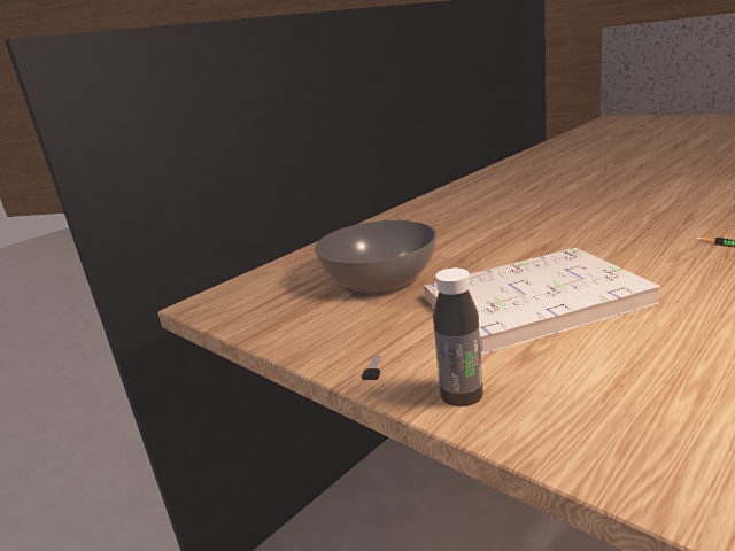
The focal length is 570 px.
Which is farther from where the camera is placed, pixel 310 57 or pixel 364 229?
pixel 310 57

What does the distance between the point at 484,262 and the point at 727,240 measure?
0.34 meters

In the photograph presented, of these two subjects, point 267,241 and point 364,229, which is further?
point 267,241

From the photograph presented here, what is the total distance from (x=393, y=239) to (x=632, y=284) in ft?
1.18

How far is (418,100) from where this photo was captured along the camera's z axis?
1.55 metres

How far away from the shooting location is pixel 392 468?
5.238 ft

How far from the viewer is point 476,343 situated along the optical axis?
1.747ft

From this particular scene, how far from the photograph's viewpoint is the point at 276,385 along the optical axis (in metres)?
1.36

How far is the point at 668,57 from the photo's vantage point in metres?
1.73

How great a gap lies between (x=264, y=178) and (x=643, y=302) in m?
0.81

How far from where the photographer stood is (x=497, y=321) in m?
0.65

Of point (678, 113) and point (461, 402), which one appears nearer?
point (461, 402)

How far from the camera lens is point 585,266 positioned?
758 millimetres

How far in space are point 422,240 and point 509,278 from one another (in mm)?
167

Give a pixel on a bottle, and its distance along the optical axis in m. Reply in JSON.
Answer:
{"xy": [457, 340], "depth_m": 0.524}

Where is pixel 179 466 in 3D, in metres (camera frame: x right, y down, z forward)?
(-0.395, 0.402, 1.200)

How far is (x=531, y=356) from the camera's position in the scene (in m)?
0.62

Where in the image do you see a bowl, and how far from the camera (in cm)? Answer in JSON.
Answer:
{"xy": [377, 248], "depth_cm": 91.3}

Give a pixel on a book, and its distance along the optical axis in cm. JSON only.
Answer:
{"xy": [550, 296], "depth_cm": 69.1}

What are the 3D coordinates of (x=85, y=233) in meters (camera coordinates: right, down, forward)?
(-0.484, -0.072, 0.979)
